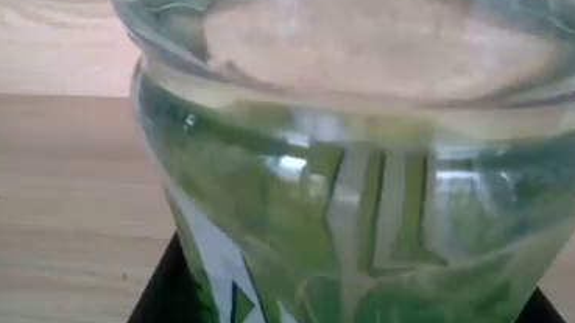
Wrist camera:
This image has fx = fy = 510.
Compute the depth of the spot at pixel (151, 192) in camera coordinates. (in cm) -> approximately 36.5 cm
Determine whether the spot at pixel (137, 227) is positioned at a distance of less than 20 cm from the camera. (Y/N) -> N
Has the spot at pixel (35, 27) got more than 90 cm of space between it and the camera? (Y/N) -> N
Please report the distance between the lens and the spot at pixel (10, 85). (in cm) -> approximately 56.6 cm
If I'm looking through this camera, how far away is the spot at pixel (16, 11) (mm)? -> approximately 531 mm
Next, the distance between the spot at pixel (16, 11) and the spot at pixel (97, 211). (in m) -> approximately 0.295 m
